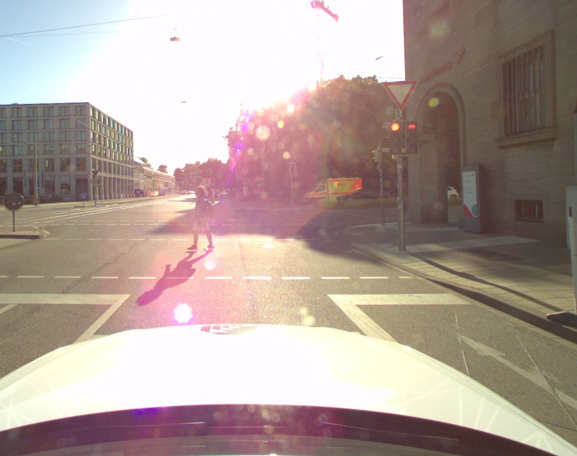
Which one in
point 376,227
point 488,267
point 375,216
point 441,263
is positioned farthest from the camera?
point 375,216

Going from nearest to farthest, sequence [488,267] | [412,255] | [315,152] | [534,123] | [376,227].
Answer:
1. [488,267]
2. [412,255]
3. [534,123]
4. [376,227]
5. [315,152]

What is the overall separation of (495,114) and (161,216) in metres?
16.5

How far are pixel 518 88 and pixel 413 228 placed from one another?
5127 millimetres

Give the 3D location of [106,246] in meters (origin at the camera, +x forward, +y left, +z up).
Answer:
(9.49, 5.29, -0.55)

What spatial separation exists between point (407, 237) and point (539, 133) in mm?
3976

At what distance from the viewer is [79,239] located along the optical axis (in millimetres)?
10590

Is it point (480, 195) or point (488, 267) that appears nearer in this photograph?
point (488, 267)

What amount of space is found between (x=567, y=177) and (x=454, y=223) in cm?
509

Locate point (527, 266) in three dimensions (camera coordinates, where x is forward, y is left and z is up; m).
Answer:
(7.29, -4.12, -0.61)

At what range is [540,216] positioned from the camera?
987 centimetres

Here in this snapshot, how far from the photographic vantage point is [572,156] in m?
8.80

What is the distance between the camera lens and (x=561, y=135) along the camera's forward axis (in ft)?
29.4

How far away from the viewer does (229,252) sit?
9041mm

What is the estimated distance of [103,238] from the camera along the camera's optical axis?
36.3 feet

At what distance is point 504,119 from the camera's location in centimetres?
1030

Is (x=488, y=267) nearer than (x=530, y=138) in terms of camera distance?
Yes

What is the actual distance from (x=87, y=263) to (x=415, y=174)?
12562mm

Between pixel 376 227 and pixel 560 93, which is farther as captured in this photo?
pixel 376 227

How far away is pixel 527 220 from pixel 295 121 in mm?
36376

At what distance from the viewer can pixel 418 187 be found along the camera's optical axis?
15.0 metres

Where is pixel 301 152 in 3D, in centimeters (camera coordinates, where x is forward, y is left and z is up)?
(4340, -119, 915)

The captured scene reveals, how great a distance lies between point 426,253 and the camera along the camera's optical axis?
897 cm
